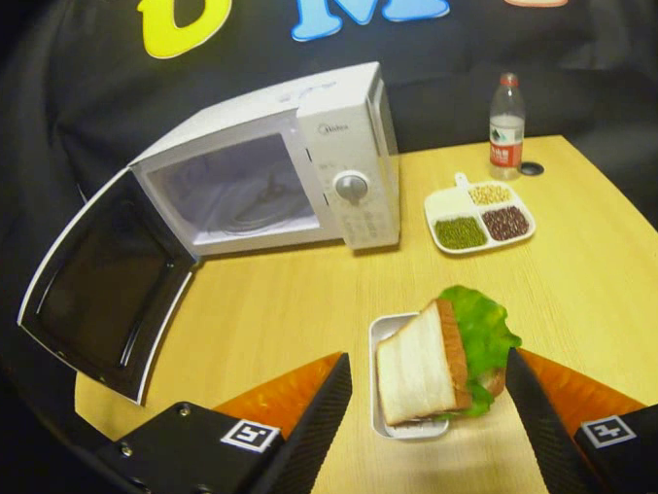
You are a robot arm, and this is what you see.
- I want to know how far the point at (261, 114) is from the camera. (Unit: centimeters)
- 36.2 cm
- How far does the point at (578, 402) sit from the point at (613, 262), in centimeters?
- 35.8 cm
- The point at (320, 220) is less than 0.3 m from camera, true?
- No
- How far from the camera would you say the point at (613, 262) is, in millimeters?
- 280 mm
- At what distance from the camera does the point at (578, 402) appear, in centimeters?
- 7.0 cm
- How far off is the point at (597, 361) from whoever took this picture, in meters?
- 0.214 m
